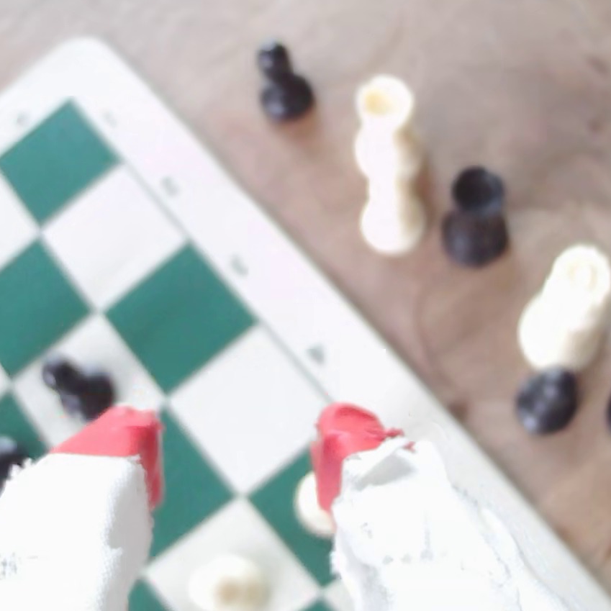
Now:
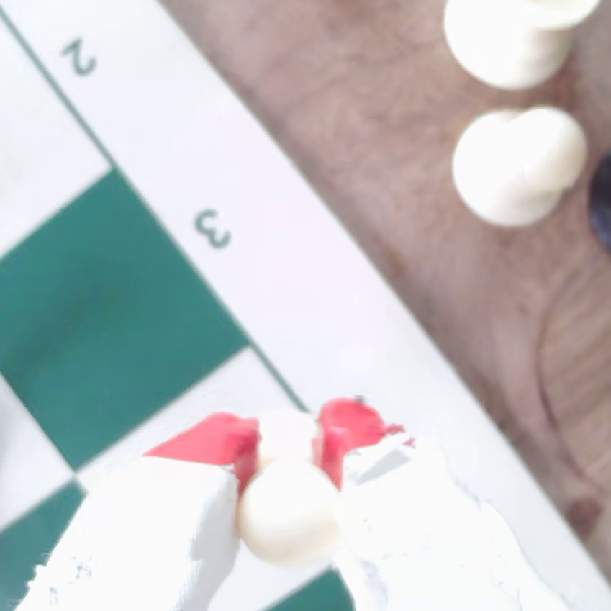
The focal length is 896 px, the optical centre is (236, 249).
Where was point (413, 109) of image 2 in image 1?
[342, 200]
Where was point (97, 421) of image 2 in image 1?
[178, 368]
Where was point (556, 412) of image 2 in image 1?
[432, 349]
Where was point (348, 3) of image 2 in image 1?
[309, 150]
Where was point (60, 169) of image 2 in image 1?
[159, 241]
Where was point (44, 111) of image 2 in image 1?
[152, 214]
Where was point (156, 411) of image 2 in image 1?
[211, 360]
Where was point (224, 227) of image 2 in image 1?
[245, 264]
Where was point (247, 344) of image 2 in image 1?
[260, 322]
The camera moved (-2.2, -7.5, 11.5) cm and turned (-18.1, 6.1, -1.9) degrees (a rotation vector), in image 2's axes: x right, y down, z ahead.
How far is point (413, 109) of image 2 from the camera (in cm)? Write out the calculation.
Same point in image 1: (342, 200)
Lens distortion: small
Corrected for the turn = (342, 200) rotated by (18.1, -6.1, 1.9) degrees = (256, -96)
Shift in y = -96 - 109 = -205 px
Pixels from centre = -96 - 249 = -345 px
Depth = (focal length * move down - pixels from centre * move ahead) / shift = (896 * (-7.5) - (-345) * 11.5) / (-205) = (-6720 - (-3967.5)) / (-205) = -2752.5 / (-205) = 13.4 cm
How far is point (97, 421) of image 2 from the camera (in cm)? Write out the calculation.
Same point in image 1: (178, 368)
Lens distortion: small
Corrected for the turn = (178, 368) rotated by (18.1, -6.1, 1.9) degrees = (80, 78)
Shift in y = 78 - 421 = -343 px
Pixels from centre = 78 - 249 = -171 px
Depth = (focal length * move down - pixels from centre * move ahead) / shift = (896 * (-7.5) - (-171) * 11.5) / (-343) = (-6720 - (-1966.5)) / (-343) = -4753.5 / (-343) = 13.9 cm
